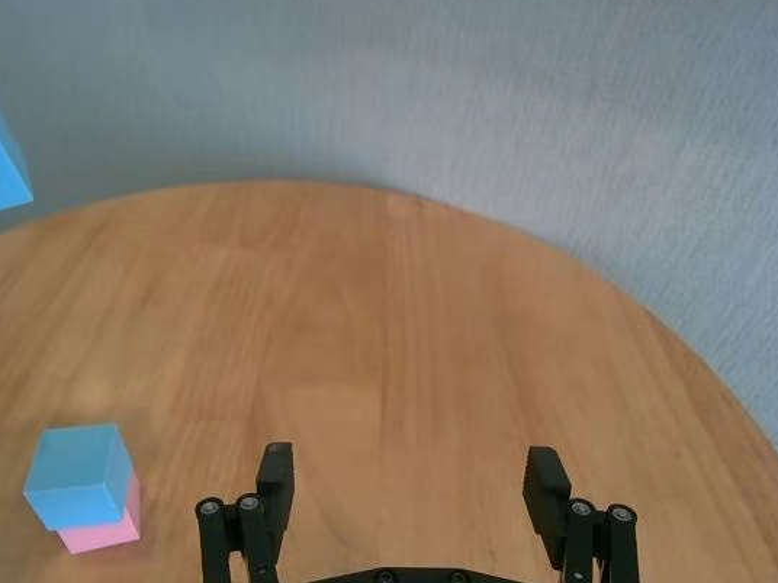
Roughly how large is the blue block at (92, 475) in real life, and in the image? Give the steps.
Real size ≈ 4.2 cm
Endpoints: (27, 482), (132, 471)
Size in the image = √((132 - 27)² + (482 - 471)²) = 106 px
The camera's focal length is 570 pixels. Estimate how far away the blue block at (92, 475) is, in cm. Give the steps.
Depth = focal length × real size / size in the image = 570 × 4.2 / 106 = 22.6 cm
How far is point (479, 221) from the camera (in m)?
0.501
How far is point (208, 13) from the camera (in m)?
0.541
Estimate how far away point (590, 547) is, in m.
0.129
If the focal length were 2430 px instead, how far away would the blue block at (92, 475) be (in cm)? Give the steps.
Depth = focal length × real size / size in the image = 2430 × 4.2 / 106 = 96.3 cm
